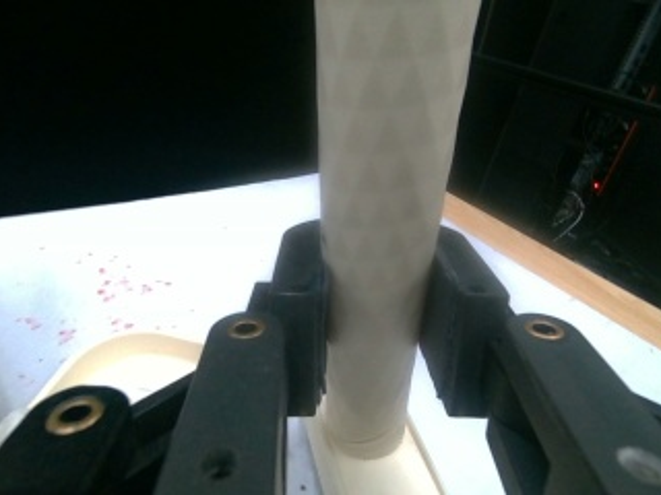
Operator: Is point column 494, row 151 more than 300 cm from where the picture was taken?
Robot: no
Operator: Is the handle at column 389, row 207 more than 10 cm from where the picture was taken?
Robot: no
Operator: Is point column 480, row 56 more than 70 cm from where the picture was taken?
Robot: yes
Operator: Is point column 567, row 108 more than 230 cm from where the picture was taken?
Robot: no
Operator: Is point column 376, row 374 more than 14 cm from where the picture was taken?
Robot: no
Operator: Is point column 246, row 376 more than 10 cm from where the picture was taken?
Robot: no
